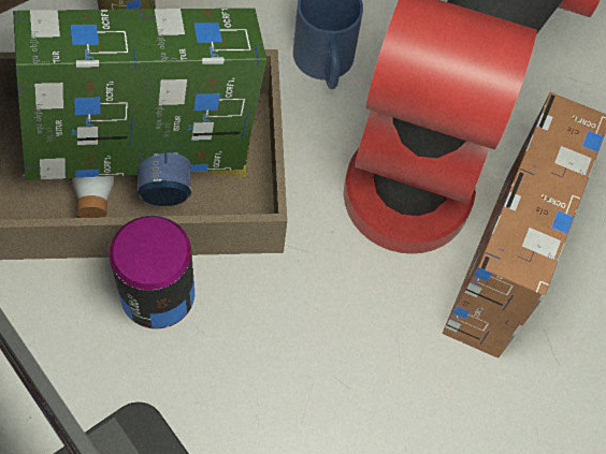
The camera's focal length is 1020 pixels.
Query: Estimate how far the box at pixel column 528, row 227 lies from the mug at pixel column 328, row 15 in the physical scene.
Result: 15.3 inches
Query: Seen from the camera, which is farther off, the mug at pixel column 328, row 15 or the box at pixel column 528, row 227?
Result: the mug
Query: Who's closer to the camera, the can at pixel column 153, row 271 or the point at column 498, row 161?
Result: the can at pixel column 153, row 271
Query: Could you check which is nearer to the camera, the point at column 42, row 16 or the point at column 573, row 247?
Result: the point at column 42, row 16
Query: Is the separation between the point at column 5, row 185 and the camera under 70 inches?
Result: yes
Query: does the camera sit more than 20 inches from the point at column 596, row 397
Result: yes
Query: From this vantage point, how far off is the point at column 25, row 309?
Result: 39.5 inches
